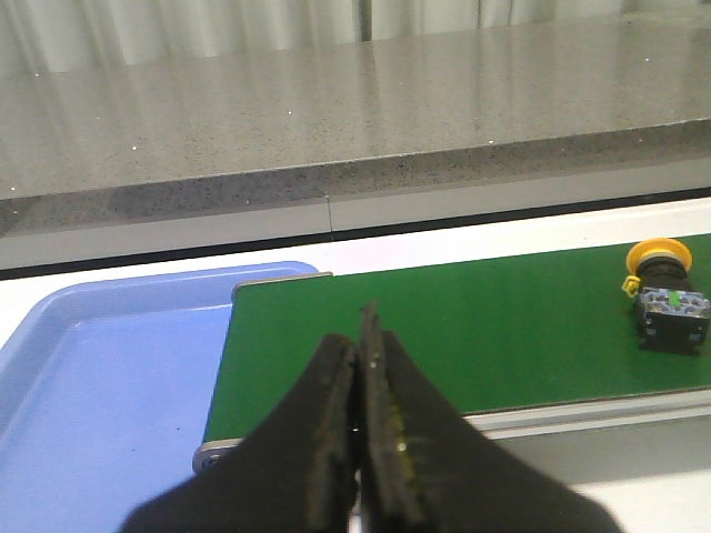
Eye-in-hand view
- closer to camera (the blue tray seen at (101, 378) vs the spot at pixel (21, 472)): The spot at pixel (21, 472).
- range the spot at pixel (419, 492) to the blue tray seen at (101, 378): 456 millimetres.
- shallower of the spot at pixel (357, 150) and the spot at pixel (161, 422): The spot at pixel (161, 422).
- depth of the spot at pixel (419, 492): 64 millimetres.
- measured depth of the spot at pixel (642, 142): 578 millimetres.
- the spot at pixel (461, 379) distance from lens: 327 millimetres.
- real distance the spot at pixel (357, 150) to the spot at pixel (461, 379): 333 millimetres.
